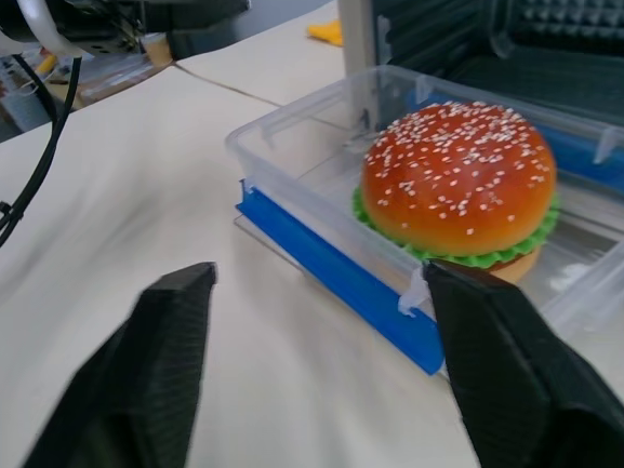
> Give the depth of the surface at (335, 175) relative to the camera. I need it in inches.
13.2 in
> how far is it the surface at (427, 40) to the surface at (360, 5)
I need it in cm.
8.3 cm
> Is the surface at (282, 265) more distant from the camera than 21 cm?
yes
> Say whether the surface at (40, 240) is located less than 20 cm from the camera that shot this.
no
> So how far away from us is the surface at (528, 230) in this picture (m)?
0.199 m
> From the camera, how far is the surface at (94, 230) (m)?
0.369 m
